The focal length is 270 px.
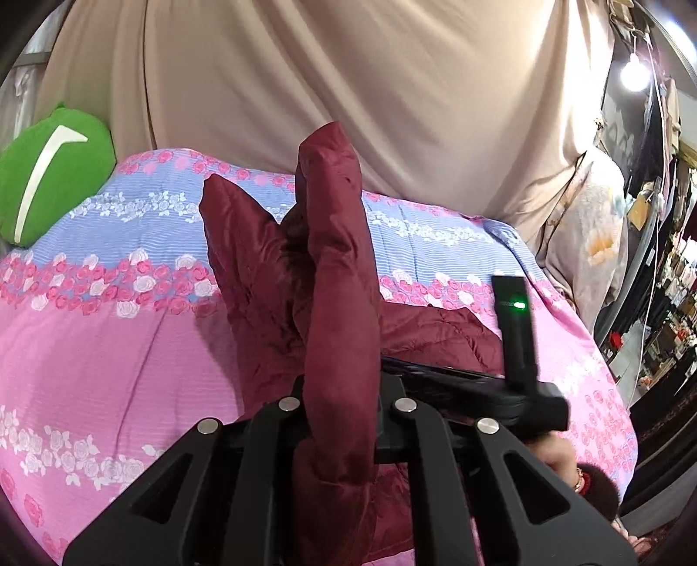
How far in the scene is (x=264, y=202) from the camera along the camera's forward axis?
52.6 centimetres

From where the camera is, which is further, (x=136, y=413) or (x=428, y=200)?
(x=428, y=200)

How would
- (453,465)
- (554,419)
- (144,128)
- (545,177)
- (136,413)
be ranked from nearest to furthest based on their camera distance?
(453,465), (554,419), (136,413), (144,128), (545,177)

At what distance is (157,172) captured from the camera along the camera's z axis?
1.376 feet

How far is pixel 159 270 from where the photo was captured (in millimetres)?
335

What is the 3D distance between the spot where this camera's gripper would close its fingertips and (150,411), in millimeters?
221

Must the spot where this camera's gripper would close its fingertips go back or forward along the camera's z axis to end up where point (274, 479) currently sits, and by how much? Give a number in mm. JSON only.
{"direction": "back", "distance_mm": 81}

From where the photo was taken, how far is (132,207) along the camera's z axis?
0.39 meters

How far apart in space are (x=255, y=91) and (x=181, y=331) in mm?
468

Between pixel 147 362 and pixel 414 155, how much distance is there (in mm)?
664

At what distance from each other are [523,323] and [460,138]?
0.59 m

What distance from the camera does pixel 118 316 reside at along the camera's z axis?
0.825ft

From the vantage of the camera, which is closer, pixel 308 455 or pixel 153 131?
pixel 308 455

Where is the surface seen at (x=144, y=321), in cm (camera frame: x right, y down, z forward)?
(-25.3, 4.7, 26.4)

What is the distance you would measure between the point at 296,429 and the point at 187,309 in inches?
11.86

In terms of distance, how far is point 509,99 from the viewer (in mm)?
477

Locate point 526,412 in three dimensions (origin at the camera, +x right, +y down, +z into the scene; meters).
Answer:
(0.113, 0.081, 0.126)

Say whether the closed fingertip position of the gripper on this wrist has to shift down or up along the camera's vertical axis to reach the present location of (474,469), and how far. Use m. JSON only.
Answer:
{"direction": "down", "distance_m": 0.019}

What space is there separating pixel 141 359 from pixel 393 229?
525 mm

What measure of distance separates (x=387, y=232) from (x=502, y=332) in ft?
1.39

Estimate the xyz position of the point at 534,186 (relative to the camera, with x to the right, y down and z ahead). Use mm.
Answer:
(575, -299, 632)

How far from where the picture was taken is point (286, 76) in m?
0.40

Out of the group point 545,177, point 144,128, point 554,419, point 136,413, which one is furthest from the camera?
point 545,177

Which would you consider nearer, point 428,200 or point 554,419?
point 554,419

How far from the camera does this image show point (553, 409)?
4.69 inches

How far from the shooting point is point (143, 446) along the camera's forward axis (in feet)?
0.53

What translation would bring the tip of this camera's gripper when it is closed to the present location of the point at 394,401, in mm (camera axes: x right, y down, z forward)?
(16, 4, -48)
